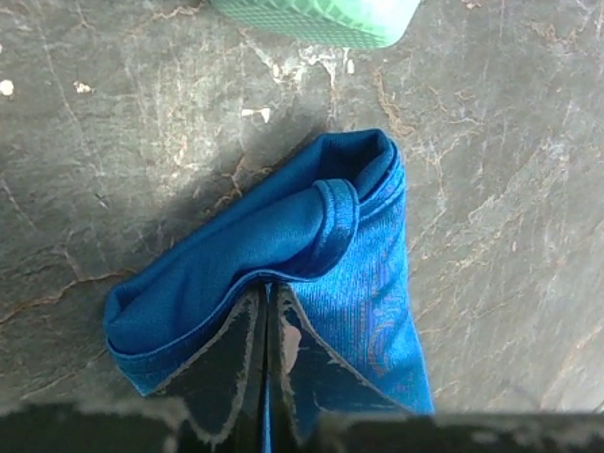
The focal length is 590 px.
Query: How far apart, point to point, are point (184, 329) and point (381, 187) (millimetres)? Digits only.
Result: 62
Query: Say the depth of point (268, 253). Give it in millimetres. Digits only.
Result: 134
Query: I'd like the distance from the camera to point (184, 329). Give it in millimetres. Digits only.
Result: 127
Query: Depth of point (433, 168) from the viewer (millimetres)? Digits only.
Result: 205
